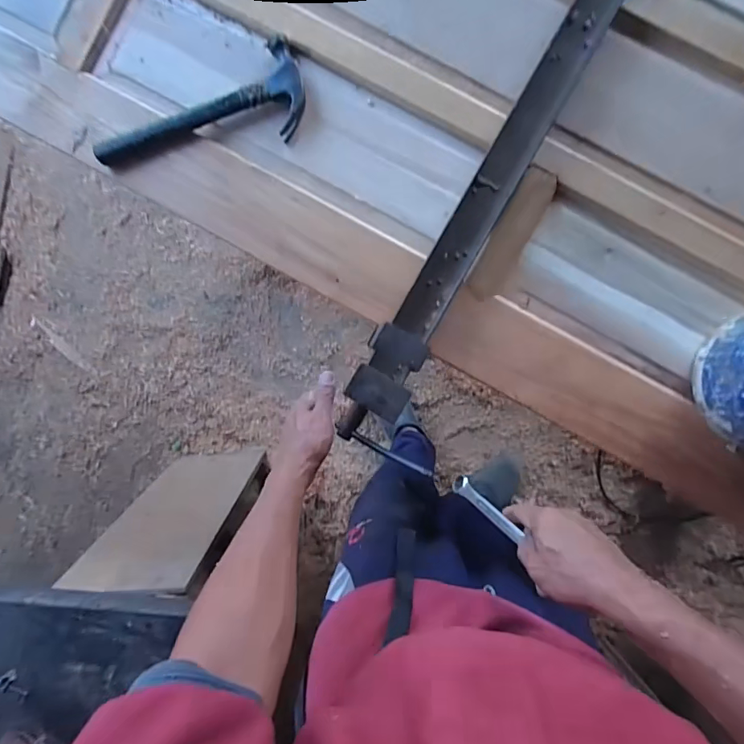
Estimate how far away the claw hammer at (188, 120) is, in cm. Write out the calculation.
Edges: (99, 162), (289, 47)
Real size across the line of sight: about 28.6 cm
Size in pixels = sqrt((289 - 99)^2 + (162 - 47)^2) = 222 px
Focal length: about 460 px
Depth = focal length * real size / size in pixels = 460 * 28.6 / 222 = 59.3 cm
